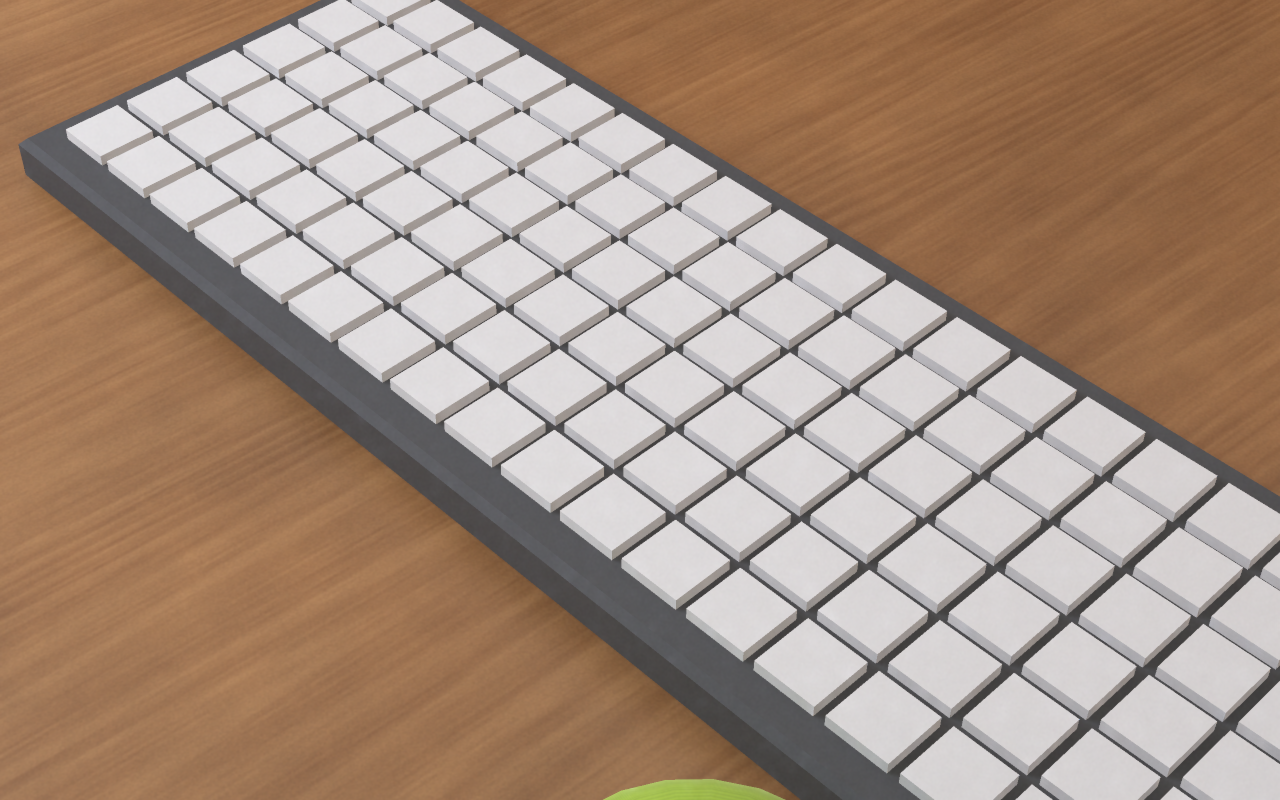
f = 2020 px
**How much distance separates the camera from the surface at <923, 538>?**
43 cm

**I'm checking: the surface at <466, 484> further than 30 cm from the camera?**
Yes

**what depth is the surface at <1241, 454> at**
47 cm

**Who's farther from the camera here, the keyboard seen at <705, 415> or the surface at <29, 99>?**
The surface at <29, 99>

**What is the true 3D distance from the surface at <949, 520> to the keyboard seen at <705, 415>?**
6 cm

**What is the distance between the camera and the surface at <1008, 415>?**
46 cm

